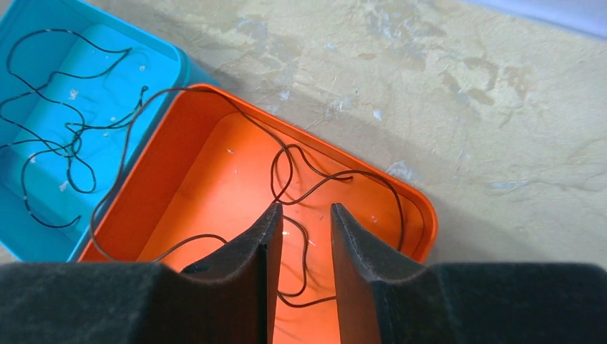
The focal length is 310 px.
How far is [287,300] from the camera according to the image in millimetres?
225

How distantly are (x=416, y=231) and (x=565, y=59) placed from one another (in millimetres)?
159

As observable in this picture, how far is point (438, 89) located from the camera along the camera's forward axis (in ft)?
0.75

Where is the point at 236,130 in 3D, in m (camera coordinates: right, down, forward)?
(-0.059, -0.038, 0.254)

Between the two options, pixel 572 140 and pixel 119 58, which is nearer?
pixel 572 140

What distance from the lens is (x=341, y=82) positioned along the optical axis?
0.807ft

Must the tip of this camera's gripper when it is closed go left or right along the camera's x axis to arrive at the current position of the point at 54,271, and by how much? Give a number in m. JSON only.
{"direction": "left", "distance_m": 0.026}

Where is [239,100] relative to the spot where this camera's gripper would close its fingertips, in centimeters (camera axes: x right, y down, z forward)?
(-4.2, -6.3, 4.4)

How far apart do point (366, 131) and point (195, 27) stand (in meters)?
0.19

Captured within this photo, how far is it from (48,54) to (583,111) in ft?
1.46

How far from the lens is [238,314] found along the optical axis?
5.7 cm

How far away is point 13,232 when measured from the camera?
0.23 metres

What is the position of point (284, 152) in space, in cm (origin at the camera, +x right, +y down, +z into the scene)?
(-1.9, -1.9, 24.3)

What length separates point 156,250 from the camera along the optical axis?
0.25m

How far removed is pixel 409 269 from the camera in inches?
2.79

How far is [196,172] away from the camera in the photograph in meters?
0.26

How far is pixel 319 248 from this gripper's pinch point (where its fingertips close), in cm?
8.5

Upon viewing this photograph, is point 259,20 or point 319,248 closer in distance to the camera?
point 319,248

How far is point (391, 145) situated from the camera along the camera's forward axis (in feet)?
0.75

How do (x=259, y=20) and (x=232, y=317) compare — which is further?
(x=259, y=20)

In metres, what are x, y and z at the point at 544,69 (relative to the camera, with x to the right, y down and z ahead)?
(0.165, -0.076, 0.216)

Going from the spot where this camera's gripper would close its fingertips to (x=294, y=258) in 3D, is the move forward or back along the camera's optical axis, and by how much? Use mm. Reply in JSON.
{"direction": "forward", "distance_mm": 79}

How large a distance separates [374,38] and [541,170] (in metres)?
0.15

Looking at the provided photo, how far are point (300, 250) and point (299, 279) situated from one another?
0.02 metres

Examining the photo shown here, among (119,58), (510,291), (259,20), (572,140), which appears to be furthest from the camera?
(119,58)

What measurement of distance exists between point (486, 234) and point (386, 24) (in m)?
0.17

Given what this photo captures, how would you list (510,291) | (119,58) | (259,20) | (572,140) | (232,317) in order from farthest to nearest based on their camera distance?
(119,58)
(259,20)
(572,140)
(232,317)
(510,291)
